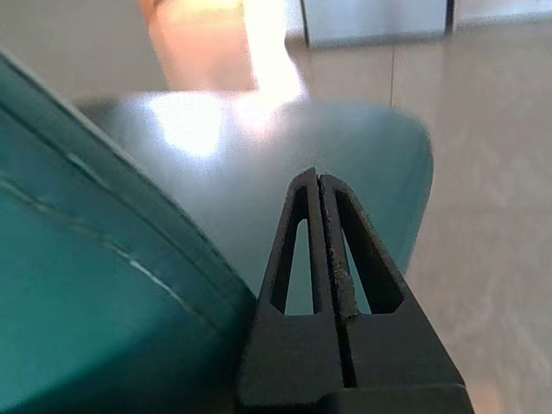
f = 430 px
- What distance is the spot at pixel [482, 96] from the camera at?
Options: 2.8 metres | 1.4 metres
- 1.4 metres
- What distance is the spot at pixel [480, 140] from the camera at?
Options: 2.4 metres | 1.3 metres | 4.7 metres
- 1.3 metres
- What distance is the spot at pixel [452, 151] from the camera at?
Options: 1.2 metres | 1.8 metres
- 1.2 metres
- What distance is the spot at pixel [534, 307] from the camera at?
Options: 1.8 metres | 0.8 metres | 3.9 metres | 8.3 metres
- 0.8 metres
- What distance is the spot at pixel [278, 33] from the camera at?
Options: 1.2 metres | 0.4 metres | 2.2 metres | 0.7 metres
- 2.2 metres
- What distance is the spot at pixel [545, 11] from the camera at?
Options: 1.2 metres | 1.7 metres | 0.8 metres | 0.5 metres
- 1.7 metres
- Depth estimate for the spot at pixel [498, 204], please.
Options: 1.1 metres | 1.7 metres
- 1.1 metres
